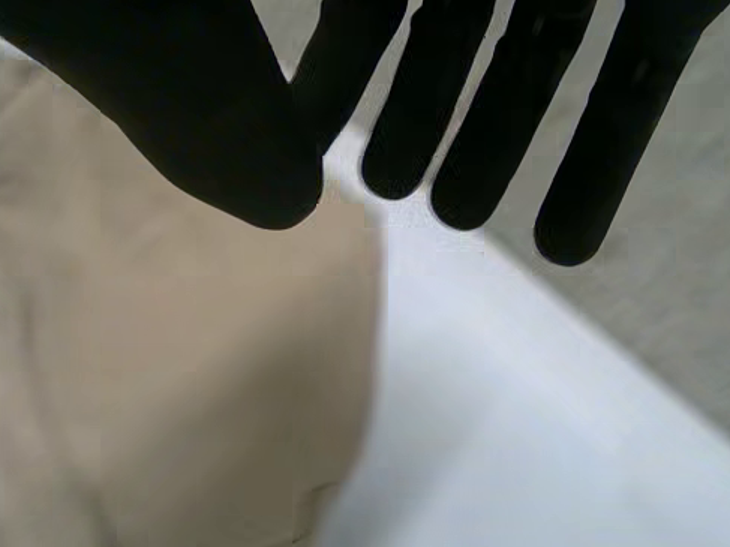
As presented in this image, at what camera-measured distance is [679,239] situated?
52.0 cm

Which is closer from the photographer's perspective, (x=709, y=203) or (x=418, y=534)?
(x=418, y=534)

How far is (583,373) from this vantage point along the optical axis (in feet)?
1.61

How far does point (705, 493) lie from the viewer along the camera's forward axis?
0.44m

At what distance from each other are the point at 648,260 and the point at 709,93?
0.15 meters

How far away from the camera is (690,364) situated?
1.777ft

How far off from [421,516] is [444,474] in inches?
1.32

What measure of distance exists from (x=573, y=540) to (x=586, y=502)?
0.124 ft

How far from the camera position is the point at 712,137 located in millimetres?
485

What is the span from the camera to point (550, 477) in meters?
0.36

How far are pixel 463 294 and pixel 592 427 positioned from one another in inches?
5.50

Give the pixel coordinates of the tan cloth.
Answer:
(90, 387)

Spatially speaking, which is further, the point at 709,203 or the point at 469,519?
the point at 709,203

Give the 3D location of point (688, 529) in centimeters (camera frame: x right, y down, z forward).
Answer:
(21.7, 17.2, 39.3)

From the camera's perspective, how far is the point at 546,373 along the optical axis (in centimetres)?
45.7

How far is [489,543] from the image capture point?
0.987ft

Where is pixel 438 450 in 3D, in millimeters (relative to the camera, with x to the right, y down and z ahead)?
(41, 98, 333)

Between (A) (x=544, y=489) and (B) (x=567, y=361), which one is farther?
(B) (x=567, y=361)
